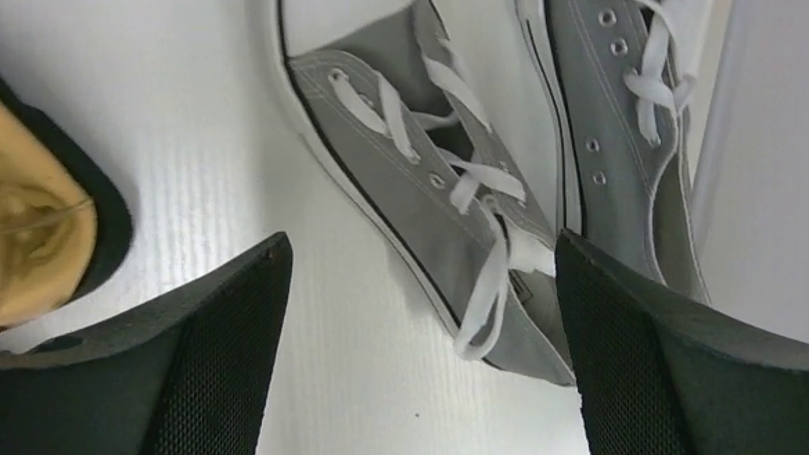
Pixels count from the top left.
If the image is turned a quarter turn counterclockwise, does the sneaker located at (378,96) end up higher or lower than the shiny gold shoe located at (51,221)? Return JSON. -> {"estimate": "higher"}
Nudging the shiny gold shoe located at (51,221) so it sits further from the image's vertical centre line means moving it which way, left or right? Return JSON. -> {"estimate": "left"}
